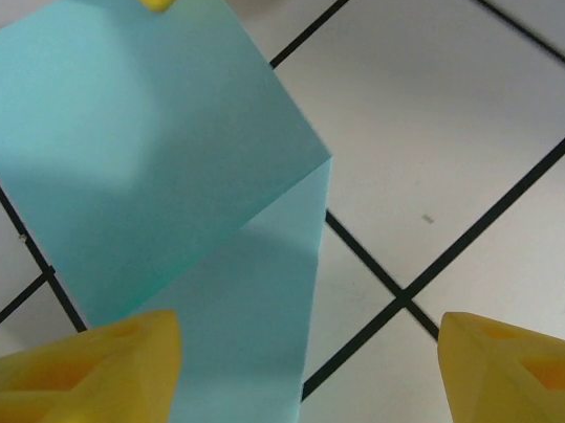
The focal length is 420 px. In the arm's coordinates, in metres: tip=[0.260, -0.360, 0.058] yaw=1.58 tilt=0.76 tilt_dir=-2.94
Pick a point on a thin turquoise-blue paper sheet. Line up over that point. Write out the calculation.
Thin turquoise-blue paper sheet: at (151, 150)
Where the gripper would land: (332, 321)
Error right in the image ~ -0.043 m
Error up in the image ~ 0.046 m
Image right, in the arm's axes = (cos(yaw), sin(yaw)) = (cos(1.58), sin(1.58)) = (-0.009, 1.000)
Image up, in the arm's axes = (-sin(yaw), cos(yaw)) = (-1.000, -0.009)
Move = error right * image right + error up * image up = -0.043 * (-0.009, 1.000) + 0.046 * (-1.000, -0.009) = (-0.046, -0.043) m
Target = tip + move = (0.260, -0.360) + (-0.046, -0.043) = (0.214, -0.403) m
Distance to move = sqrt((-0.046)**2 + (-0.043)**2) = 0.063 m
Lined up to begin with (within 0.02 m)? 0.063 >= 0.02, so no
